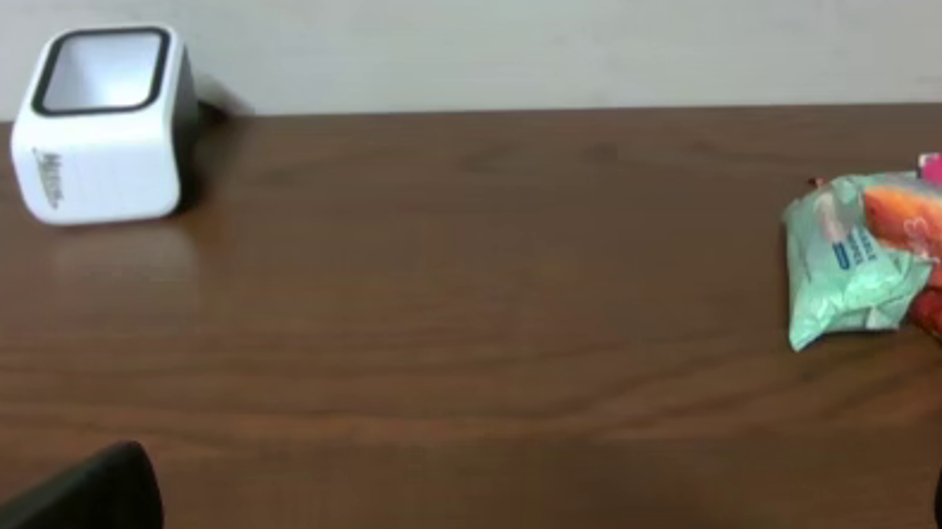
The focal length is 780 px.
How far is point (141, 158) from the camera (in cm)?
44.0
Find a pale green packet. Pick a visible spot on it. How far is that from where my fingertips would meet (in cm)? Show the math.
Where the fingertips would meet: pixel (532, 509), depth ≈ 9.5 cm
Pale green packet: pixel (857, 277), depth ≈ 37.0 cm
Forward = object depth − fingertip depth = 37.0 − 9.5 = 27.5 cm
Right of the fingertips ≈ 15.5 cm
Down from the fingertips ≈ -1.0 cm
Total distance = √(forward² + right² + down²) = √(27.5² + 15.5² + (-1.0)²) = 31.6 cm
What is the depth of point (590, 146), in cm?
56.3
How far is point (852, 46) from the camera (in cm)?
60.9
